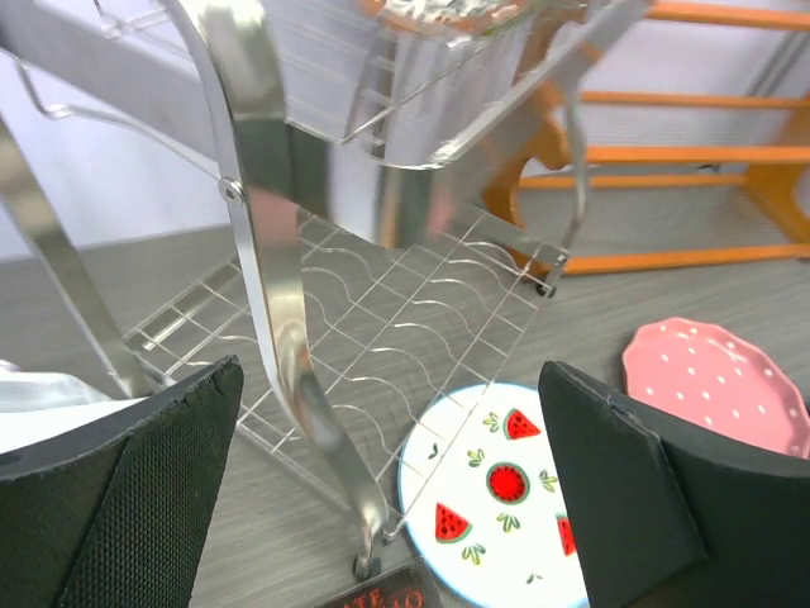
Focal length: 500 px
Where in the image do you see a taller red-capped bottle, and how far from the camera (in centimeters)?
I'd need a view that shows the taller red-capped bottle, and this one doesn't.
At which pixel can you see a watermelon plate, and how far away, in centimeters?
x=500, y=488, 44.8cm
